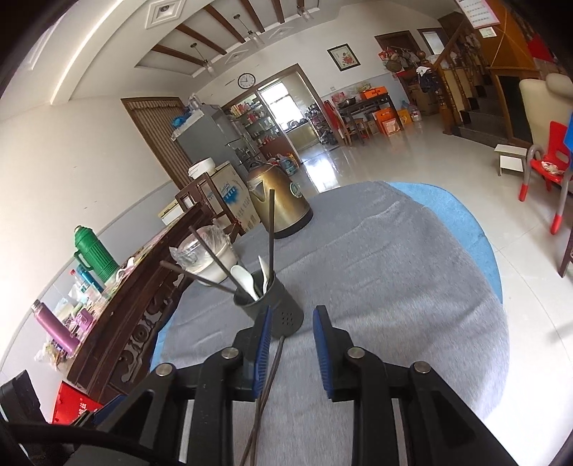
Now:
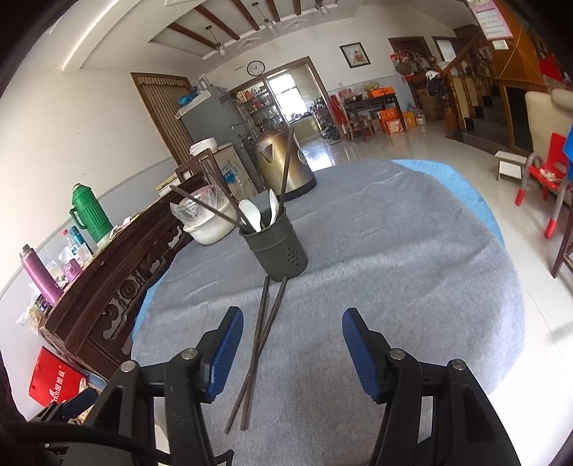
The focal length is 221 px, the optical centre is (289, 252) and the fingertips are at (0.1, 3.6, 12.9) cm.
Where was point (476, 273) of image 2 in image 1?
[466, 338]
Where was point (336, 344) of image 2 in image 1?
[326, 407]
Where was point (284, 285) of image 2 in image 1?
[282, 345]
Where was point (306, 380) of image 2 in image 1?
[301, 436]
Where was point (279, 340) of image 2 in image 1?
[279, 399]
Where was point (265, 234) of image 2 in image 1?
[258, 304]
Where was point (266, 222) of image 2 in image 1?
[259, 284]
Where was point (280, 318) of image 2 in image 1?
[279, 377]
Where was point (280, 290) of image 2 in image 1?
[278, 349]
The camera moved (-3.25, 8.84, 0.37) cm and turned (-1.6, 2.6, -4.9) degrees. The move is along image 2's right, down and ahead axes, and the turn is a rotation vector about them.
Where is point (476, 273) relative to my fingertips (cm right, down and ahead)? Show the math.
In image 1: (466, 338)
Lens distortion: too large to triangulate
Estimated depth ≈ 19.5 cm
Right of the camera ≈ 22.7 cm
Down from the camera ≈ 2.5 cm
Offset = (right, down, depth) - fingertips = (22.7, 2.5, 19.5) - (0.1, 3.6, 12.9) = (22.6, -1.1, 6.6) cm
Would the fingertips close on that exact spot? no
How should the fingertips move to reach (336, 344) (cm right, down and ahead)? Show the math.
In image 1: (326, 407)
Lens distortion: too large to triangulate
Estimated depth ≈ 22.9 cm
Right of the camera ≈ 5.2 cm
Down from the camera ≈ 10.3 cm
Offset = (right, down, depth) - fingertips = (5.2, 10.3, 22.9) - (0.1, 3.6, 12.9) = (5.1, 6.7, 10.0) cm
Would the fingertips close on that exact spot? no
